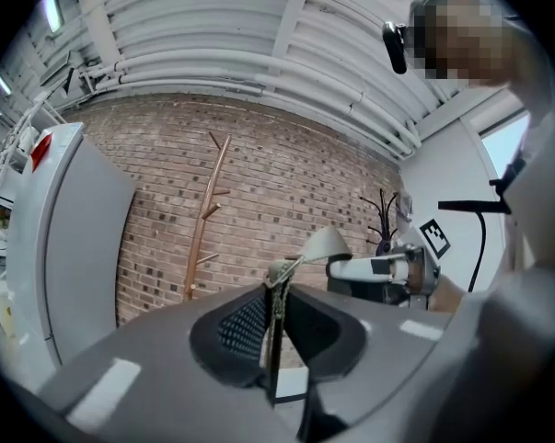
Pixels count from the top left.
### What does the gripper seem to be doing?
Holding a strap or cord-like item between its fingers

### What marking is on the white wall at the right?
A black and white square marker

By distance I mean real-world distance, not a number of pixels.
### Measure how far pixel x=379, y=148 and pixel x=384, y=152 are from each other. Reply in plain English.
Somewhere around 93 mm.

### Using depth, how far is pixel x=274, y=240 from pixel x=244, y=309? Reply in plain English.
Roughly 815 mm.

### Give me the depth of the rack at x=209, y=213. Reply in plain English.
470 mm from the camera.

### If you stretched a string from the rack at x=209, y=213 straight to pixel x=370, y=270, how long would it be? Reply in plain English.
About 492 mm apart.

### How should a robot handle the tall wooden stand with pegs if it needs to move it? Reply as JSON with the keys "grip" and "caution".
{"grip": "hold the main upright pole firmly rather than a peg", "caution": "keep it steady so it does not tip over, and keep the pegs from catching on things"}

